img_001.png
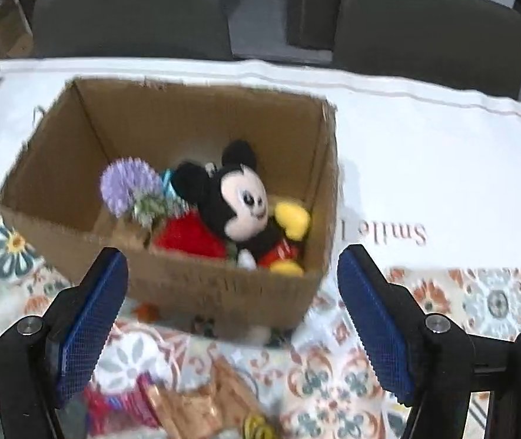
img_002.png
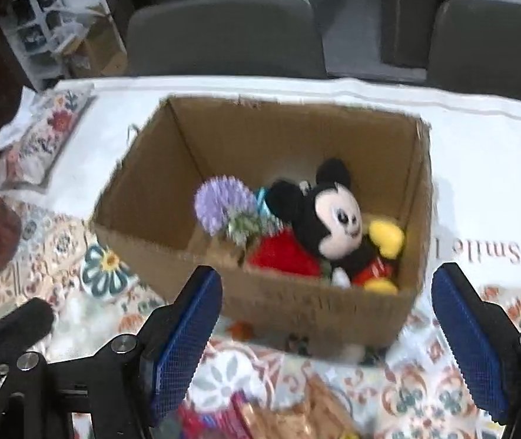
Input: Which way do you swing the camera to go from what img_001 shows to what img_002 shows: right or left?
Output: Left
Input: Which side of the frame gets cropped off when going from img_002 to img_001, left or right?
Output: Left
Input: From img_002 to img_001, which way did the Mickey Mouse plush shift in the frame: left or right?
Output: Left
